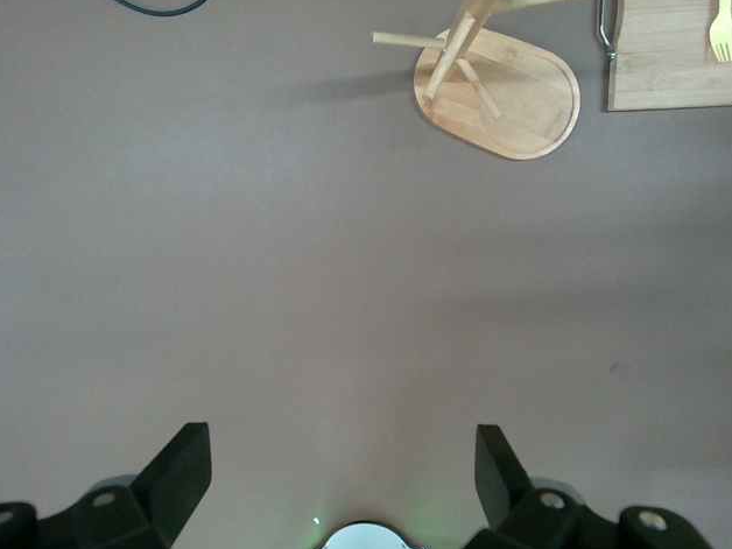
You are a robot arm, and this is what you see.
Which one's further back, pixel (115,387) or pixel (237,82)?
pixel (115,387)
I'm wondering how far pixel (294,350) is from pixel (696,168). Give it in cm.
60.9 centimeters
From the camera, how far is pixel (294,350), in cm?
66.9 centimeters
From the viewpoint of this shot, is pixel (342,272) under 40 centimeters away? (yes/no)
no
How far back from the lens is pixel (696,168), in cm?
59.6 centimeters
